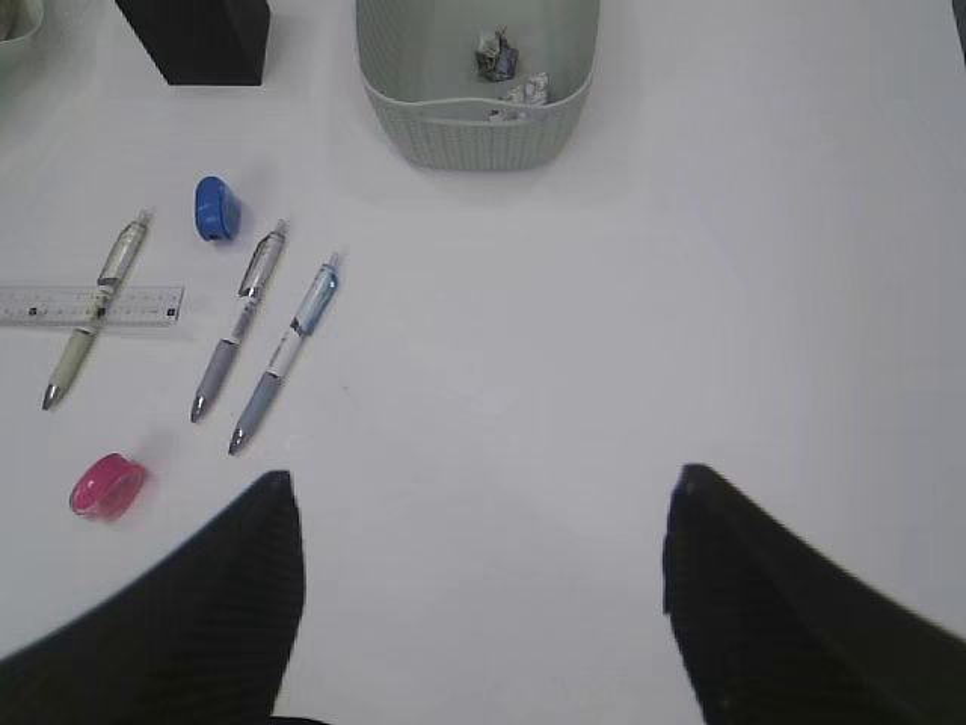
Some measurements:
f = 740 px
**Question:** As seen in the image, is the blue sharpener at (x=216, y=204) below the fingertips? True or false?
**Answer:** false

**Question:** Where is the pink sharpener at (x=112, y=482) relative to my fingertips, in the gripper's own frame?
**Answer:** 21.3 centimetres left, 19.1 centimetres down, 27.3 centimetres forward

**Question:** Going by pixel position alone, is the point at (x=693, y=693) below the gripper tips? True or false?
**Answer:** true

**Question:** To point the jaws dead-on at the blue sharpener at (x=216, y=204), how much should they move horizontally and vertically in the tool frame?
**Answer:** 16.8 centimetres left, 5.5 centimetres down

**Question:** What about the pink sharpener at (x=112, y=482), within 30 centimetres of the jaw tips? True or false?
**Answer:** false

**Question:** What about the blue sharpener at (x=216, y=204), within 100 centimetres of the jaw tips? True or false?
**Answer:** true

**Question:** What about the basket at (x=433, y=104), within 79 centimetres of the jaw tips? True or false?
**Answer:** true

